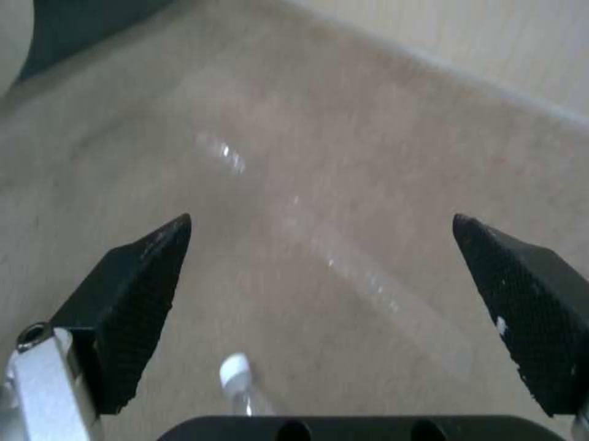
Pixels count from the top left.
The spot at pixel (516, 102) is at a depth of 56.8 centimeters.
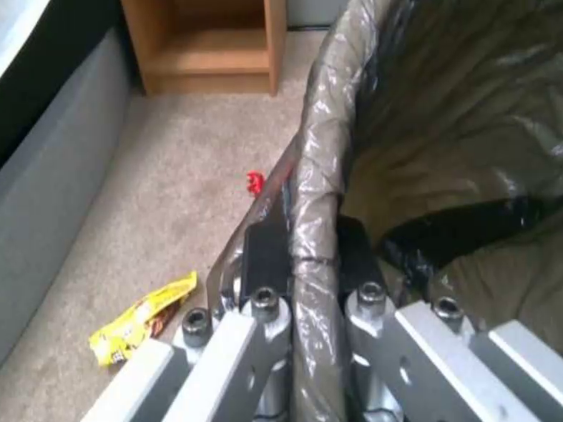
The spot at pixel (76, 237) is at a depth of 71.6 centimeters.
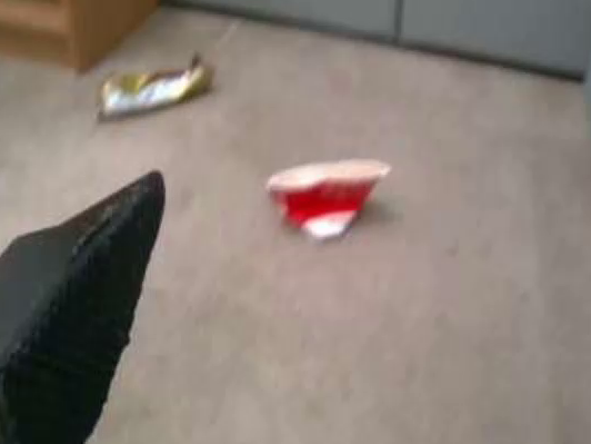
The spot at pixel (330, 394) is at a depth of 56.5 centimeters.
